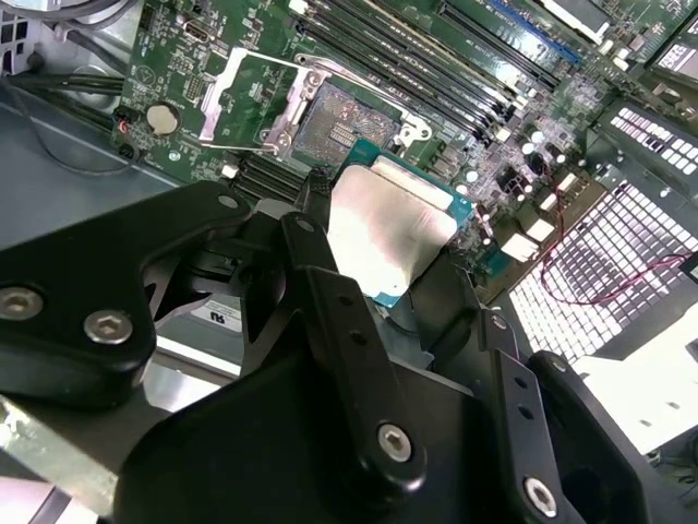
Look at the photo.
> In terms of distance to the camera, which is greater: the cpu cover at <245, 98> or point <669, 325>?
The cpu cover at <245, 98>
